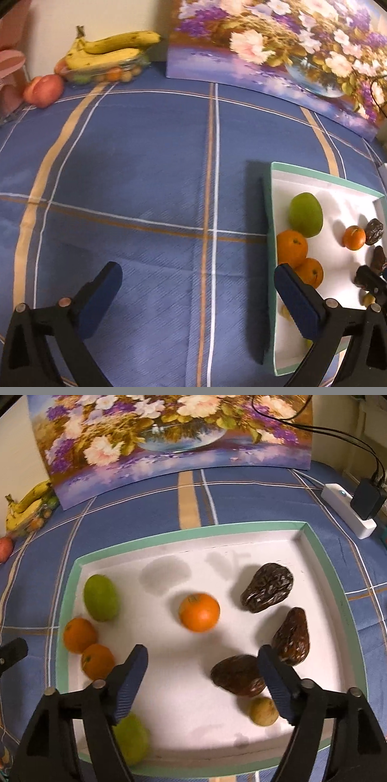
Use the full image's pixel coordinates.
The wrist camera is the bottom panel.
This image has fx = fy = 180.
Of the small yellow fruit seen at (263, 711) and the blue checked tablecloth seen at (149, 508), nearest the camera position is the small yellow fruit.
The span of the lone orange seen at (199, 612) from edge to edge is 36 millimeters.
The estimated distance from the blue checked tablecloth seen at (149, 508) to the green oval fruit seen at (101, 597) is 167 millimeters.
